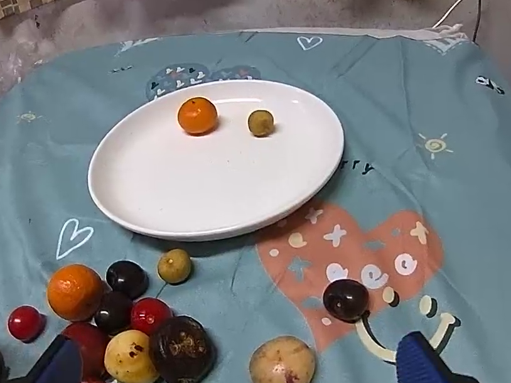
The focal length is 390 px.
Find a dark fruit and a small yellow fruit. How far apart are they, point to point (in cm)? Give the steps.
Dark fruit: pixel (346, 299), depth ≈ 25.1 cm
Small yellow fruit: pixel (175, 264), depth ≈ 29.4 cm
Gap in the image plane ≈ 12.3 cm
Depth gap = 29.4 - 25.1 = 4.3 cm
Straight-line distance = sqrt(gap in the image plane^2 + depth gap^2) = sqrt(12.3^2 + 4.3^2) = 13.0 cm
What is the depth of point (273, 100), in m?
0.44
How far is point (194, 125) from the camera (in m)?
0.42
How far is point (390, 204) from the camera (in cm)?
31.5
